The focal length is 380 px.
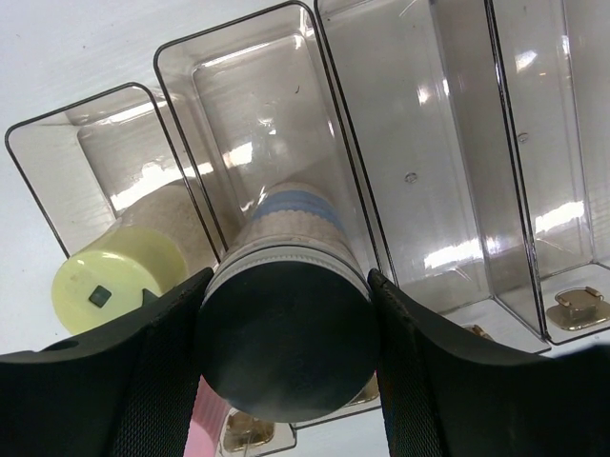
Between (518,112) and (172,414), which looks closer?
(172,414)

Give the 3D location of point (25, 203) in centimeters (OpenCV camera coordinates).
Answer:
(-18.7, -1.9, 24.8)

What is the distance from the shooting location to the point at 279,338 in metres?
0.107

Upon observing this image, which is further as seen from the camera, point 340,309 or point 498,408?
point 340,309

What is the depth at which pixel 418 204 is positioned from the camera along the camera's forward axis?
259mm

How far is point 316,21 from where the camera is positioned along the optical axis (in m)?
0.176

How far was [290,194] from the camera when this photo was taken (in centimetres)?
20.0

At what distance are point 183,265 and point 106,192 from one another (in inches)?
4.46

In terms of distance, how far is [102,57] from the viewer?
0.225 m

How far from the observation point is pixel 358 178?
251mm

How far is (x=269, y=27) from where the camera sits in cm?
21.9

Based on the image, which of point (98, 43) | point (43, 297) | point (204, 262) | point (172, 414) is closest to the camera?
point (172, 414)

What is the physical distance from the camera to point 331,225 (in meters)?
0.162

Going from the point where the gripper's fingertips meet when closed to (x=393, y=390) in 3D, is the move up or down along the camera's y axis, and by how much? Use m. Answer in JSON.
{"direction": "down", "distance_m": 0.027}

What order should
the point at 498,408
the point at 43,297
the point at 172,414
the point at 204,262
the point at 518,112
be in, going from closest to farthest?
the point at 498,408 → the point at 172,414 → the point at 204,262 → the point at 518,112 → the point at 43,297

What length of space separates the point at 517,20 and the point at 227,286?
24.5 centimetres

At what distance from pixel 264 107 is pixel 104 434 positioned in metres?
0.204

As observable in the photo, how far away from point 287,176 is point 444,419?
0.661ft

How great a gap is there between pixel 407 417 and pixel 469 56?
0.743 feet

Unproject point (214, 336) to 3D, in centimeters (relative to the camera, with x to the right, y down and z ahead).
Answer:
(-2.6, 3.0, 10.8)

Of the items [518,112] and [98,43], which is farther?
[518,112]

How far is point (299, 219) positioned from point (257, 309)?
53 mm

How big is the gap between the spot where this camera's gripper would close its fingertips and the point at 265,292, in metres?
0.045

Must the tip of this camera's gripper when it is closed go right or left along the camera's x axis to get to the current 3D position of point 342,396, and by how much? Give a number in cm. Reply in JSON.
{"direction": "right", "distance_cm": 1.7}

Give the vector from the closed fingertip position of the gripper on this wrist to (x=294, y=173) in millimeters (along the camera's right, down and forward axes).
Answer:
(-1, -55, 101)

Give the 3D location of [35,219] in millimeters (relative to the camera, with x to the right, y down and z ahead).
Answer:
(-183, -8, 251)

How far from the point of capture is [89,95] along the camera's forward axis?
23.0 cm
